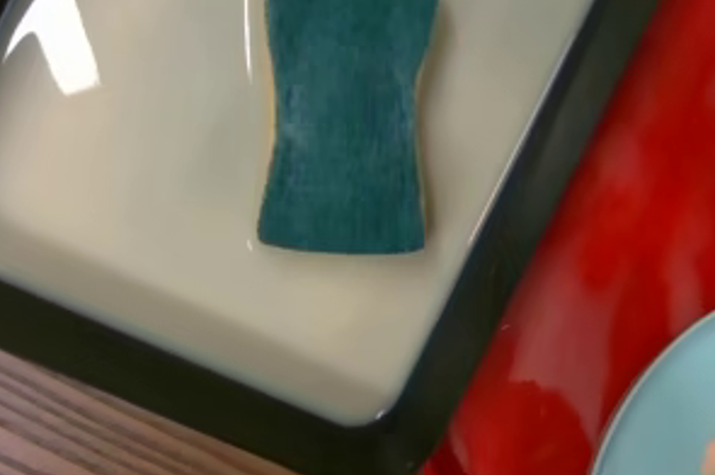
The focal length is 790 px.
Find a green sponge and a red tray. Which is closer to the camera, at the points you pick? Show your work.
Green sponge: at (352, 6), depth ≈ 23.5 cm
Red tray: at (701, 216), depth ≈ 29.2 cm
Comparison: 23.5 < 29.2
Answer: green sponge
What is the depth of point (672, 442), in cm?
29.0
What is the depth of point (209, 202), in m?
0.263
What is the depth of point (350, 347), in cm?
27.5
